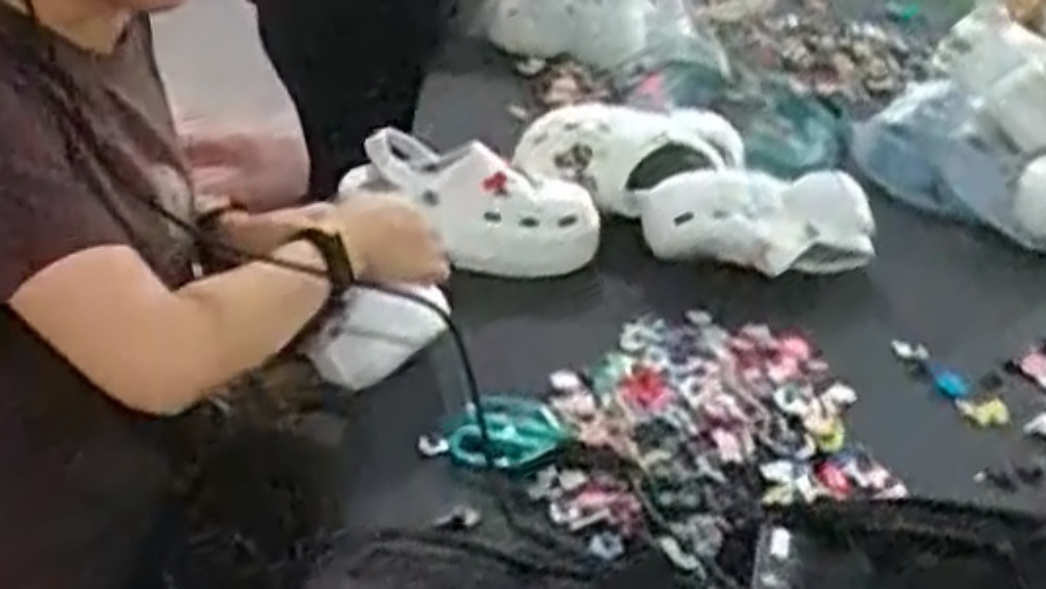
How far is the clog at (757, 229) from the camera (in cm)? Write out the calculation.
Opposite edges: (640, 220), (875, 225)
Actual size: about 24.3 cm
Apparent size = sqrt((875 - 640)^2 + (225 - 220)^2) = 235 px
Focal length: about 1270 px
Distance from the camera = focal length * actual size / apparent size = 1270 * 24.3 / 235 = 131.3 cm
